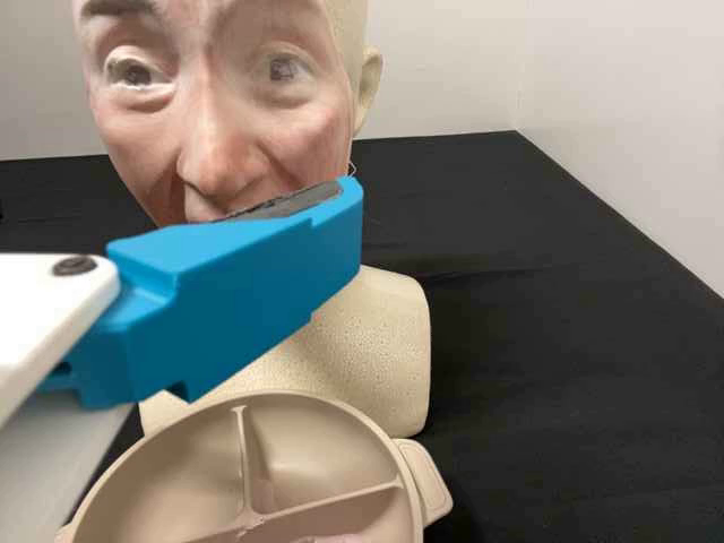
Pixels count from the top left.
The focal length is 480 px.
How far do you reckon the surface at [447, 332] is from the surface at [514, 226]? (Unit: m) Digits only.

0.224

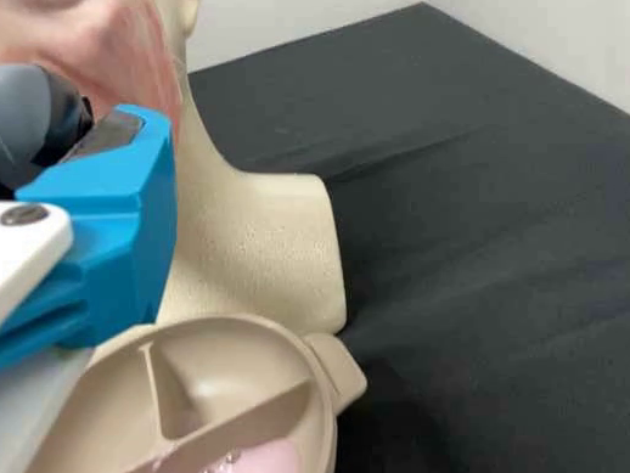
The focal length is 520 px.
How far do you reckon the surface at [533, 225] is from the surface at [183, 210]? (Unit: m) Digits only.

0.247

